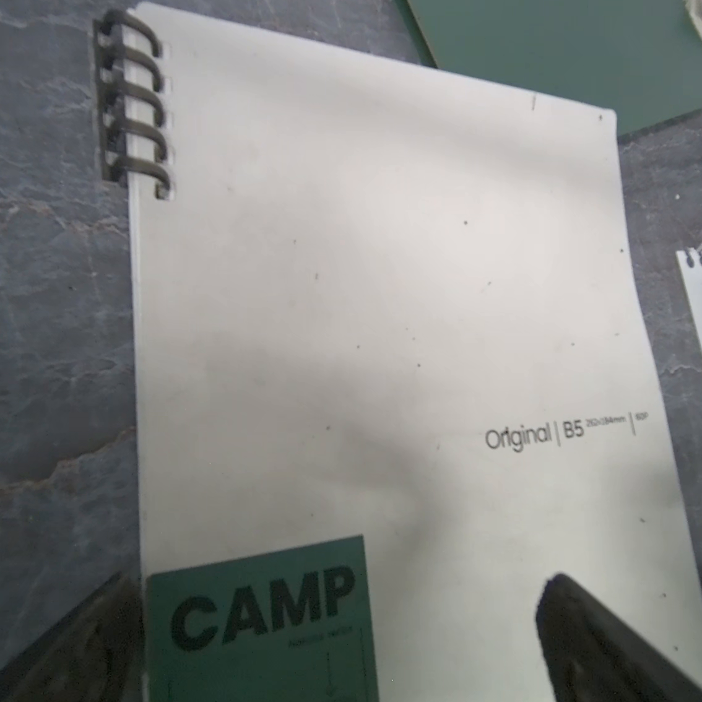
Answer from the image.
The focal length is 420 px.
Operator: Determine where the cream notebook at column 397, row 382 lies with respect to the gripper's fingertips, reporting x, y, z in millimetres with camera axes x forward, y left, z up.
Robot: 36, -17, 41
